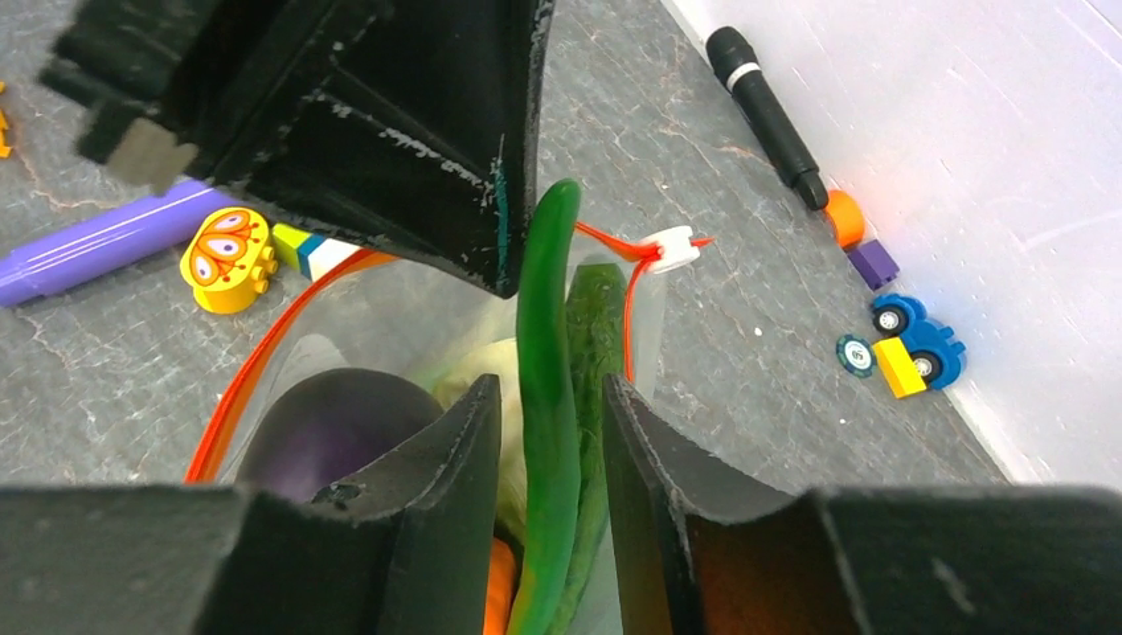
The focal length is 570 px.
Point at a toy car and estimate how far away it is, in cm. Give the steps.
Position in the image: (901, 320)
Endpoints: (883, 295), (957, 376)
Apparent size = √((957 − 883)² + (376 − 295)²) = 110 px
Real size ≈ 9.1 cm
Depth = focal length × real size / apparent size = 570 × 9.1 / 110 = 47.2 cm
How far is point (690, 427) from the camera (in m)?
0.423
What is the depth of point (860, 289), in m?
0.539
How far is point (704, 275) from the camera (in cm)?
49.3
